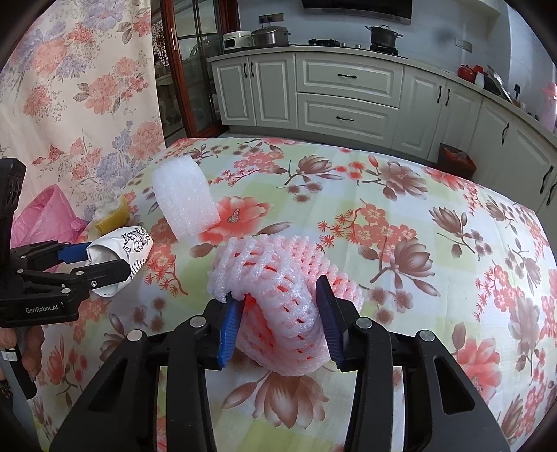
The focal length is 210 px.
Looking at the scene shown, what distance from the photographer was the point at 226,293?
99 mm

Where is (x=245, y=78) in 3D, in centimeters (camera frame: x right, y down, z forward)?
(-27.0, -120.4, 137.8)

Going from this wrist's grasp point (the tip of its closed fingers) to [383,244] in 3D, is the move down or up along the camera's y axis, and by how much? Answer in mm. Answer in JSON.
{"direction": "up", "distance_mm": 23}

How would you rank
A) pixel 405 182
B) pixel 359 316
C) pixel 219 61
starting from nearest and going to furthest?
pixel 359 316, pixel 405 182, pixel 219 61

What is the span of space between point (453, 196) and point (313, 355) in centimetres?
28.6

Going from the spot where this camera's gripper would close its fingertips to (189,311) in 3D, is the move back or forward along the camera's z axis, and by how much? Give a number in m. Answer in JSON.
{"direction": "forward", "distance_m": 0.029}

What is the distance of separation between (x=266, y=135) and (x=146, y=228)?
67.70 inches

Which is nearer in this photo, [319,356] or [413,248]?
[319,356]

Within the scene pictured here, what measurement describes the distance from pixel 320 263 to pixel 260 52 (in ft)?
5.524

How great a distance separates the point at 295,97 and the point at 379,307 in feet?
5.267

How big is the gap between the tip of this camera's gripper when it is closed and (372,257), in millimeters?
97

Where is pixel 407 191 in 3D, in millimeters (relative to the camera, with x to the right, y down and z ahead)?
(164, -50, 239)

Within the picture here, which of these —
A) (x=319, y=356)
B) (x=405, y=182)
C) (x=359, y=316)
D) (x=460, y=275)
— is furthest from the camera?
(x=405, y=182)

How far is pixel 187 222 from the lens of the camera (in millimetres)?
198

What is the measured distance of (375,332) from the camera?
0.223 feet

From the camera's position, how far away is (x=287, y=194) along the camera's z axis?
0.806 feet

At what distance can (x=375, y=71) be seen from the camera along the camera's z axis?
98.5cm

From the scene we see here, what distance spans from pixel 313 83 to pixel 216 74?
859mm

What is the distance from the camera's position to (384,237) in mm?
194

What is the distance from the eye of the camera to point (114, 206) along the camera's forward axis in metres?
0.222

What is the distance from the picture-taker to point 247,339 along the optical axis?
112 millimetres

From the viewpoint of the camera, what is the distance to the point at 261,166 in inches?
11.45

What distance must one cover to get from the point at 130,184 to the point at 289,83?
4.718ft

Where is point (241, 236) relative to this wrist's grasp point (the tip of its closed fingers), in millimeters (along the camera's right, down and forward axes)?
(-39, -30, 79)

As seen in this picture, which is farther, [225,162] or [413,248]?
[225,162]

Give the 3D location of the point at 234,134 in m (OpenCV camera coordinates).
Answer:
(-0.424, -0.894, 1.847)

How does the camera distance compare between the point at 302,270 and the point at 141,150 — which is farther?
the point at 141,150
